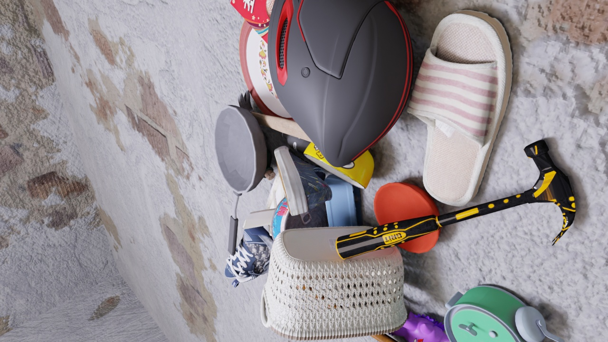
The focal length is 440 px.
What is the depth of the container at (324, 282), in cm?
74.3
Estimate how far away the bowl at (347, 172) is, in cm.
71.4
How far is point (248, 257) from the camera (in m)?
1.01
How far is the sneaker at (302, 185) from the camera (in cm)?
79.0
